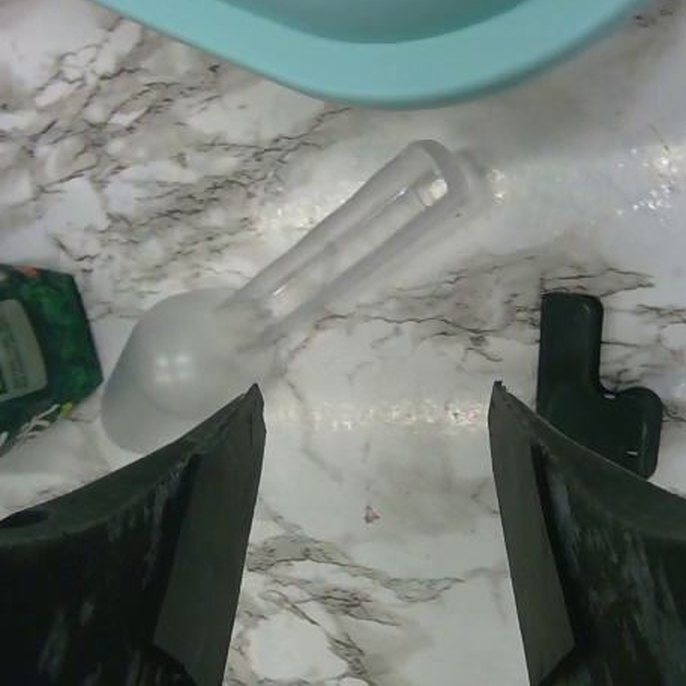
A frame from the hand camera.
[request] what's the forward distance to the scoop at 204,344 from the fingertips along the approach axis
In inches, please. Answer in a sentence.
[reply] The forward distance from the fingertips along the gripper's axis to the scoop at 204,344 is 3.4 inches.
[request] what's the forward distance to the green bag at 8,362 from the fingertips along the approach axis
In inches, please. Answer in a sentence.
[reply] The forward distance from the fingertips along the gripper's axis to the green bag is 3.2 inches.
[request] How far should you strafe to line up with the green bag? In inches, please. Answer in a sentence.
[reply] For the fingers to line up with the green bag, the hand should shift 6.9 inches left.
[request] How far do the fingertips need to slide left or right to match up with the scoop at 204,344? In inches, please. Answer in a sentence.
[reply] The TCP must translate sideways to align with the scoop at 204,344, by 3.3 inches left.
